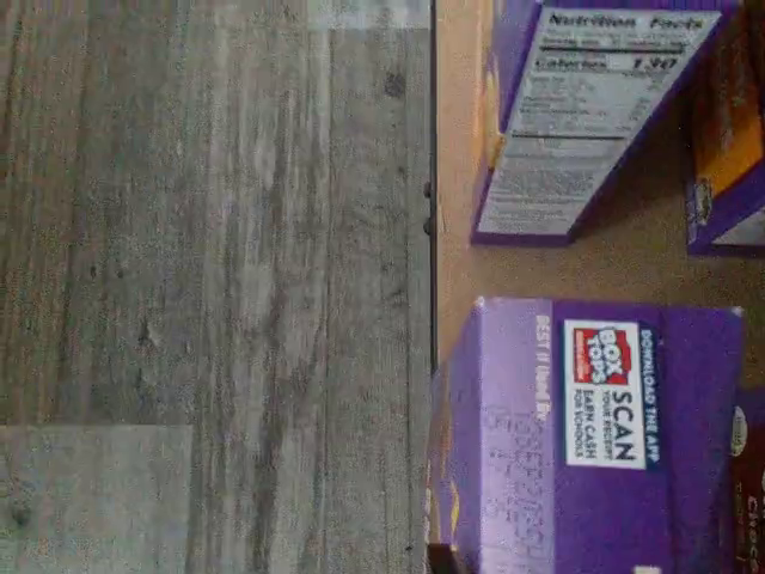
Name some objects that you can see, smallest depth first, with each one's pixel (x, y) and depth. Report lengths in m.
purple cardboard box: [569, 87], 0.203 m
purple cardboard box: [726, 191], 0.309 m

